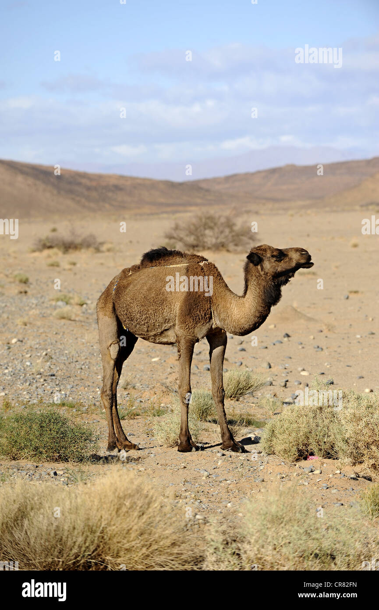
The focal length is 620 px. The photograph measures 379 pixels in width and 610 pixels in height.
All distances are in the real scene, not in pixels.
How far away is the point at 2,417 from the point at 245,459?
10.9ft

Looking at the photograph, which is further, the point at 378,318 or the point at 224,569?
the point at 378,318

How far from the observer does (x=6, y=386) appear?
1013cm

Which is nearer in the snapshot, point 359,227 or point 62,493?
point 62,493

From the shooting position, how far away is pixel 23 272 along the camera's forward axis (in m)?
28.3

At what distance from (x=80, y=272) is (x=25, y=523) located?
78.6 feet

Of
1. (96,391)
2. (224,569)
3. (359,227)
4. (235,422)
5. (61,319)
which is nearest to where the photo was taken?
(224,569)

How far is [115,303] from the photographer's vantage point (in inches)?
292

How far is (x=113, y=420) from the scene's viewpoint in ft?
24.6

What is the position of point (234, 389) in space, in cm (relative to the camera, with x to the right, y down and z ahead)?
(70, 133, 966)

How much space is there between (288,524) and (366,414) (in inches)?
96.0

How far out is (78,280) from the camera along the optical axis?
2539cm

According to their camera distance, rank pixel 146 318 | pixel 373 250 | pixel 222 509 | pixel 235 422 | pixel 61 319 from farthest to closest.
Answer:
pixel 373 250 > pixel 61 319 > pixel 235 422 > pixel 146 318 > pixel 222 509

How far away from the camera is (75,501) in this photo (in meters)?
4.54

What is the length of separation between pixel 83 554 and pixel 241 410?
507 centimetres

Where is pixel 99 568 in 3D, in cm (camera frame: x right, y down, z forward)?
(-63, 184, 432)

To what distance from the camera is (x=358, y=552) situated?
4.41 metres

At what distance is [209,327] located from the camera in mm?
6965

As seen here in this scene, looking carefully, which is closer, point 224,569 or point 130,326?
point 224,569

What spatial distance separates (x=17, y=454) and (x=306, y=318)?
33.6ft

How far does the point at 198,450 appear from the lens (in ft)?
23.4

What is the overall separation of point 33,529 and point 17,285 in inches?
795

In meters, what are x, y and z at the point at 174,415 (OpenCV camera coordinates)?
(-0.19, 1.39, 7.75)
